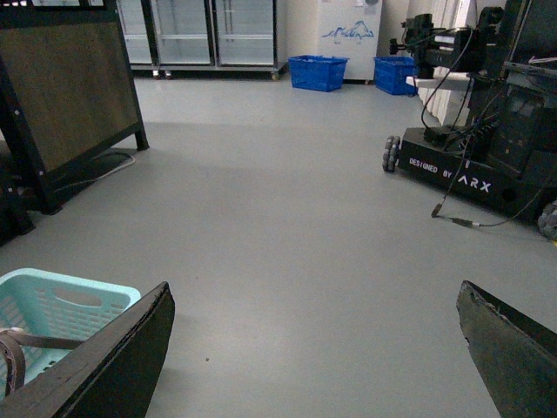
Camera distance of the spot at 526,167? About 106.5 cm from the camera.
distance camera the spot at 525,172 107.4 cm, roughly.
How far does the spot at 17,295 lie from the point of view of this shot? The depth is 62.1 cm.
